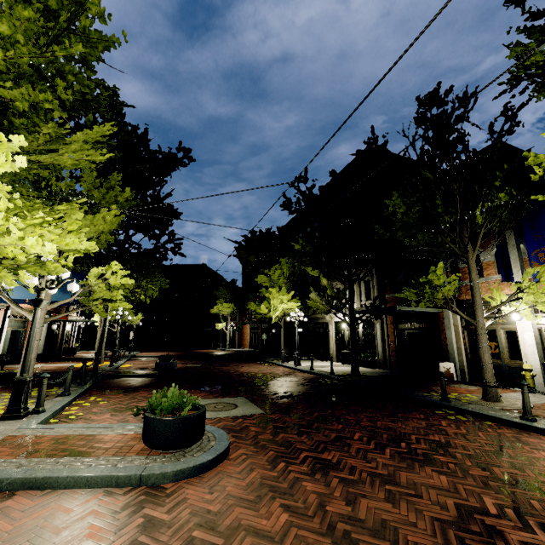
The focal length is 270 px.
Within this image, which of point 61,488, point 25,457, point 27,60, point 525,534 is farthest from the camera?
point 25,457

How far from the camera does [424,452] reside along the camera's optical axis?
189 inches

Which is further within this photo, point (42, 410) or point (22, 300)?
point (22, 300)

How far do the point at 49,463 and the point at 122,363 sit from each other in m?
15.8

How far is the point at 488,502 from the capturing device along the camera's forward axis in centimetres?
334

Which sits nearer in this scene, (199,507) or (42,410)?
(199,507)

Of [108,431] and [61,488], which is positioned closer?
[61,488]

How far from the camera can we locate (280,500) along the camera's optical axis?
335 centimetres

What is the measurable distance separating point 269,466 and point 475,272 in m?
8.88

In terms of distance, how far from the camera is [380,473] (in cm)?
405

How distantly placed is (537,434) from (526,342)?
5.57m

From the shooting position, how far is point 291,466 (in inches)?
167

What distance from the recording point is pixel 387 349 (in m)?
16.0

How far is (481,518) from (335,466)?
1826 millimetres

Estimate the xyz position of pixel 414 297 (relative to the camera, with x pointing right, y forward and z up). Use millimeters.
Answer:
(5041, 9688, -893)

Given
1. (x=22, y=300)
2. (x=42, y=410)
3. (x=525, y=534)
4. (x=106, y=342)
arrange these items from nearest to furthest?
(x=525, y=534), (x=42, y=410), (x=22, y=300), (x=106, y=342)

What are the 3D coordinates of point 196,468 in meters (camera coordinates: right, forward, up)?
(-1.09, 3.91, -2.82)

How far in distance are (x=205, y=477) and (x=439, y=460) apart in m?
3.77

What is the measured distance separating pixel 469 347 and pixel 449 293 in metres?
5.47

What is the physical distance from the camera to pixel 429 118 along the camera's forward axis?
948 cm

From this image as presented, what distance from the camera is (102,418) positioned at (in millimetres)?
6523

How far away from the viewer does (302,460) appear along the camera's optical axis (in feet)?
14.6

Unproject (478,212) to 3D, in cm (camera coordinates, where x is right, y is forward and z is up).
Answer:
(618, 820, 181)
